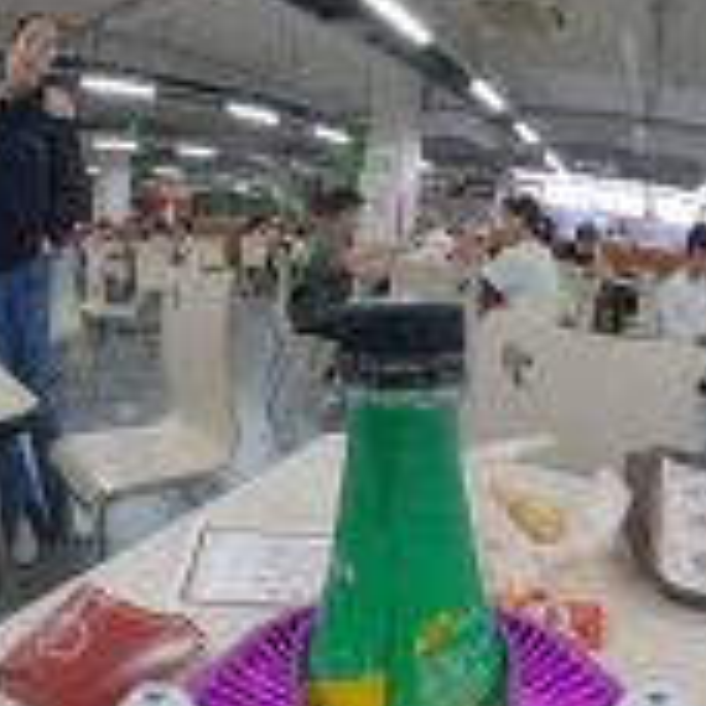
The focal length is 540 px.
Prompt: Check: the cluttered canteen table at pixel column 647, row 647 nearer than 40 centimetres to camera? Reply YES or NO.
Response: YES

